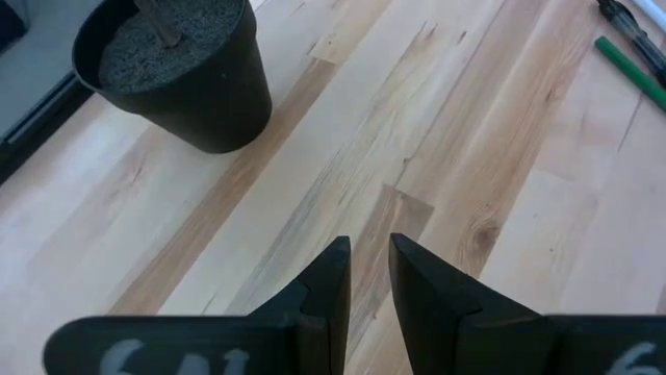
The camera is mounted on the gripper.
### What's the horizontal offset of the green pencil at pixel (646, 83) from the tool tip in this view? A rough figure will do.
0.21 m right

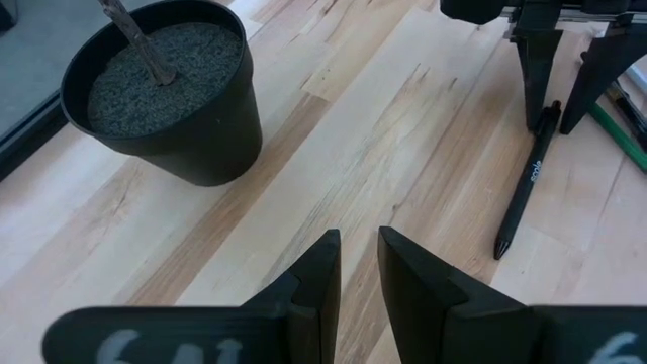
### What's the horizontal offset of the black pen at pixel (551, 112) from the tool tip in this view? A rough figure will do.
0.17 m right

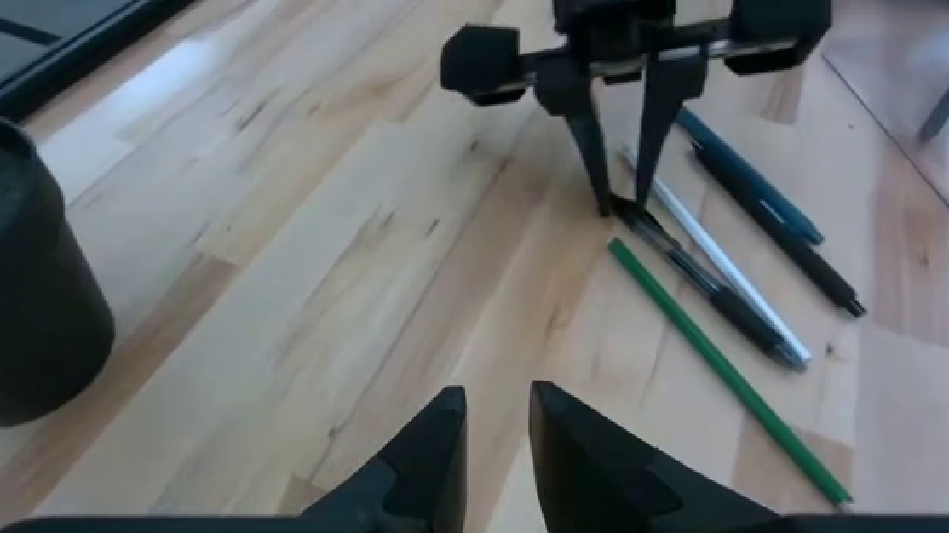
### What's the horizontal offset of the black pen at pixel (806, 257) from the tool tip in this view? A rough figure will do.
0.19 m right

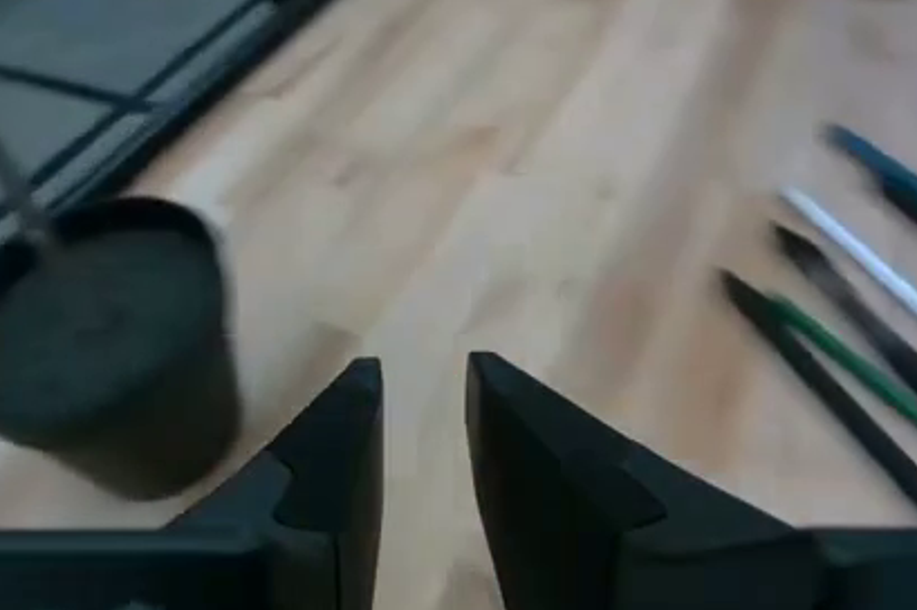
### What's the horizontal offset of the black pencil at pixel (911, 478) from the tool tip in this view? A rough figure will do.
0.21 m right

